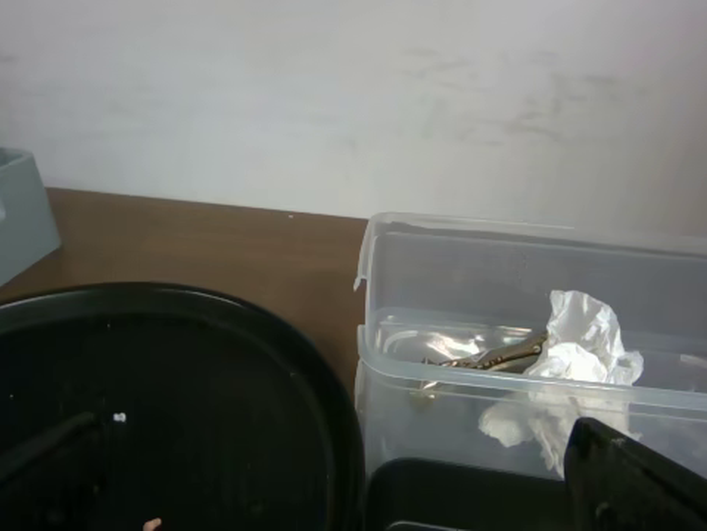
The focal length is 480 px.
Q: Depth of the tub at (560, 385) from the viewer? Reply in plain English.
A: I'd estimate 22.9 cm.
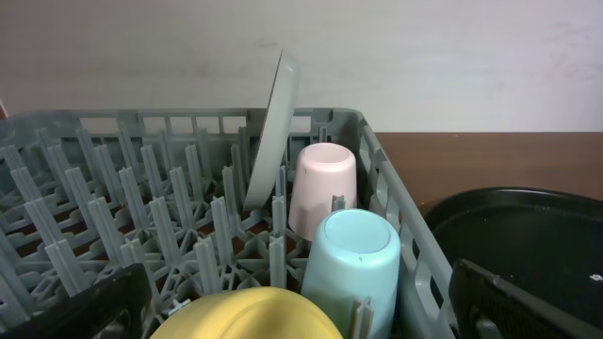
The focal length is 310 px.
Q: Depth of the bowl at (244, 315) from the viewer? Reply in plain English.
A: I'd estimate 14.4 cm.
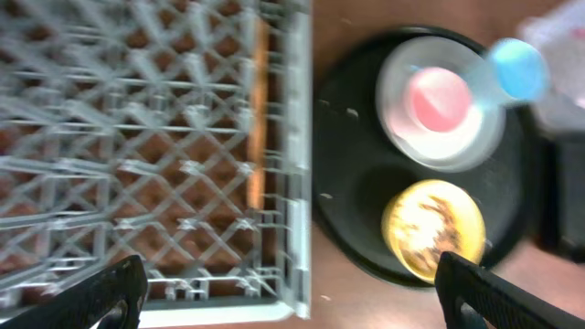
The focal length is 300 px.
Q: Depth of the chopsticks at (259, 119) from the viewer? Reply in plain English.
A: I'd estimate 35.7 cm.
